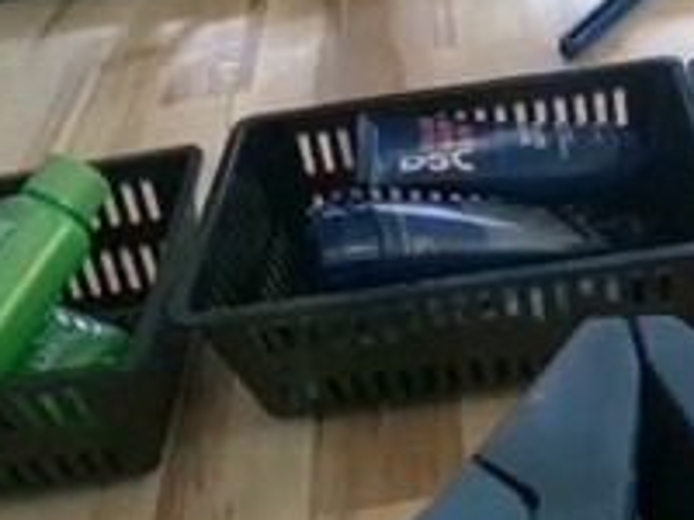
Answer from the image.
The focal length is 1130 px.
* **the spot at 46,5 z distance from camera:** 68.0 cm
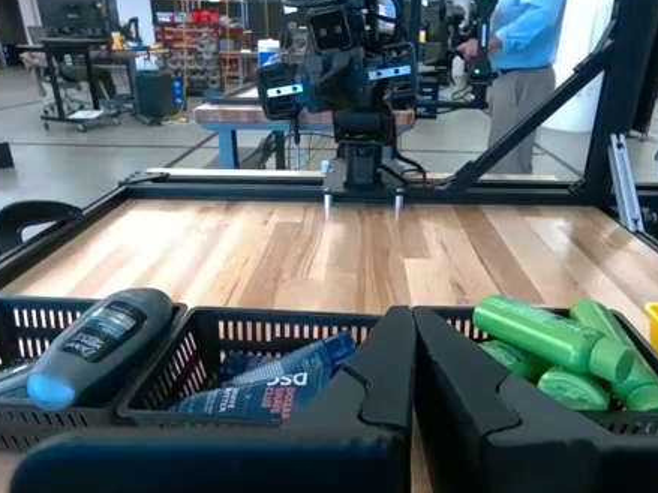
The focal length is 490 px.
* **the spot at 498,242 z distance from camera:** 61.8 cm
